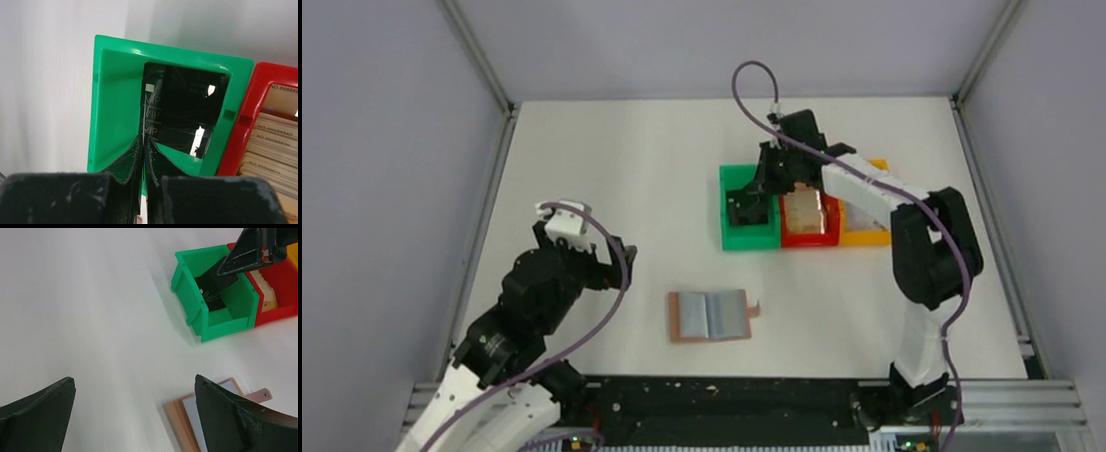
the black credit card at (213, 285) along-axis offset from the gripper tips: 29.9 centimeters
